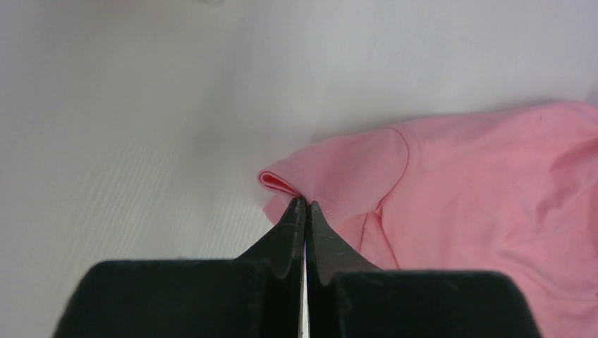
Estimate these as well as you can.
Verify: the sleeve located at (345, 172) has smaller depth from the camera than the spot at (563, 70). (Y/N)
Y
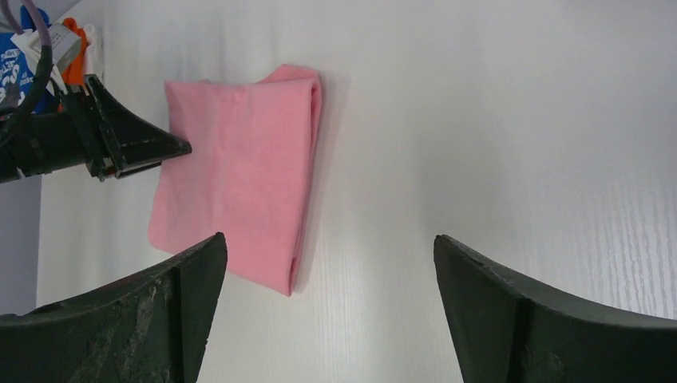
Verify: the spot at (386, 34) has smaller depth from the camera than the spot at (608, 107). (Y/N)
N
